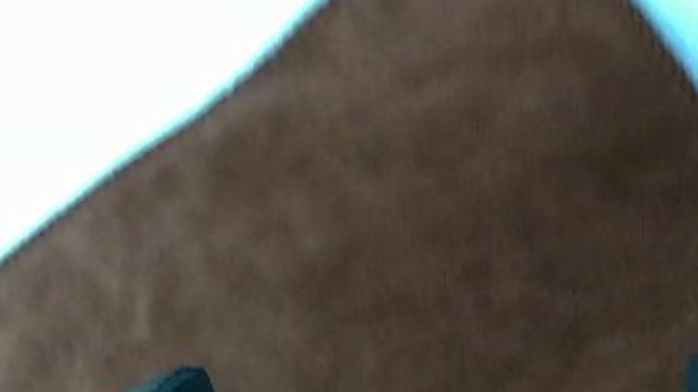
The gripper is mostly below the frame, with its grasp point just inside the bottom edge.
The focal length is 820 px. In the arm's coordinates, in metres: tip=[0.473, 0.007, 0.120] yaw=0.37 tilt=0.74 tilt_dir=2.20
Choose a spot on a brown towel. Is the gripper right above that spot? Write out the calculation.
Brown towel: pixel (443, 249)
Spot straight below the gripper: (527, 294)
Error right in the picture: about -0.024 m
Error up in the picture: about 0.013 m
Picture right, in the arm's axes = (cos(yaw), sin(yaw)) = (cos(0.37), sin(0.37)) = (0.932, 0.362)
Picture up, in the arm's axes = (-sin(yaw), cos(yaw)) = (-0.362, 0.932)
Move = error right * picture right + error up * picture up = -0.024 * (0.932, 0.362) + 0.013 * (-0.362, 0.932) = (-0.027, 0.003) m
New position = tip + move = (0.473, 0.007) + (-0.027, 0.003) = (0.446, 0.010) m
Length of the move = sqrt((-0.027)^2 + 0.003^2) = 0.027 m
Lined up (within 0.02 m)? 0.027 >= 0.02, so no
